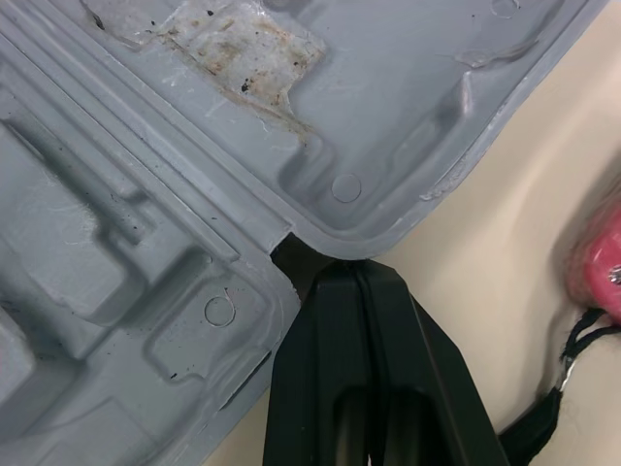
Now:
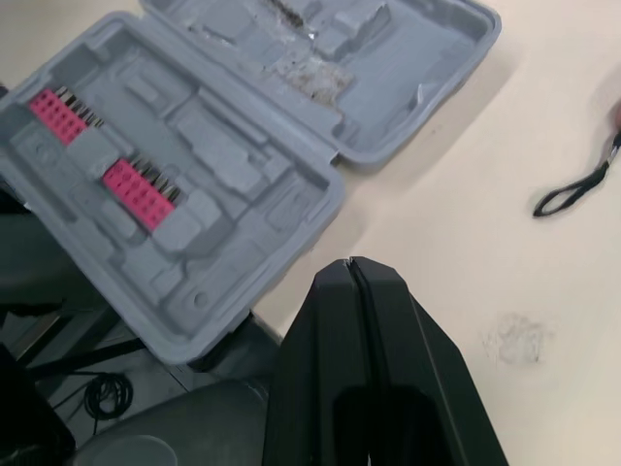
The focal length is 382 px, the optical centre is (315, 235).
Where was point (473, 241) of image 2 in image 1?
out of view
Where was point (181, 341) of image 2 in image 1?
out of view
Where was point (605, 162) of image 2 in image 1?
[552, 386]
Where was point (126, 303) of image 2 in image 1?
out of view
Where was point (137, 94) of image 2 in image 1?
out of view
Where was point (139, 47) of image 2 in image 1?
out of view
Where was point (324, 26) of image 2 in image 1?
out of view
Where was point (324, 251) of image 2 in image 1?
out of view
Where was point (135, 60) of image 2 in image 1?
out of view
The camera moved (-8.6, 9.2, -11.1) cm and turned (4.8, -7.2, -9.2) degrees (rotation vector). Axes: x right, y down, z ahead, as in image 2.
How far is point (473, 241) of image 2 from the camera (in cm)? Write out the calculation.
In image 1: out of view, so can't triangulate
Depth by eye ≈ 19.2 cm
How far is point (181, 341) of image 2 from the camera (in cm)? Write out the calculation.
In image 1: out of view, so can't triangulate
Depth by eye ≈ 17.1 cm
